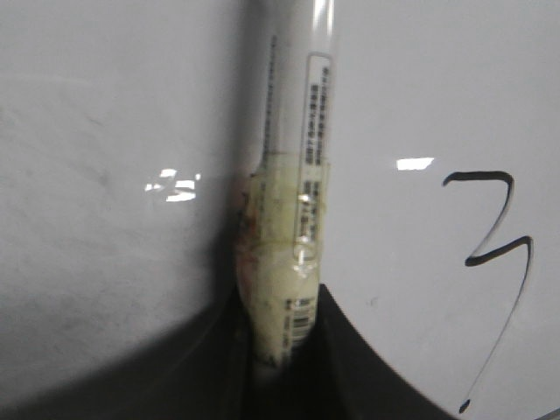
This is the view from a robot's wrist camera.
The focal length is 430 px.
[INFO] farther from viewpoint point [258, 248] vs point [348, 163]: point [348, 163]
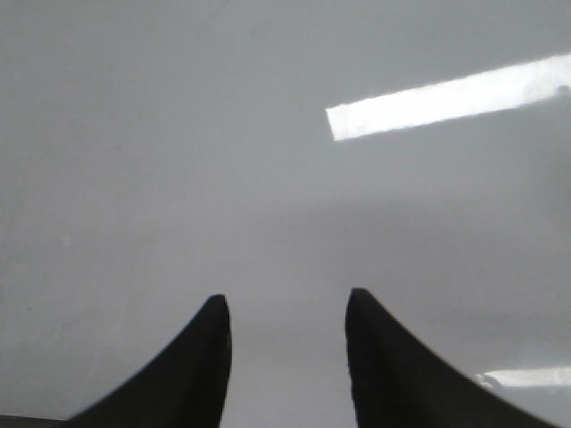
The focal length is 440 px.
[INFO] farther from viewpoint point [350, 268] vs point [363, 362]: point [350, 268]
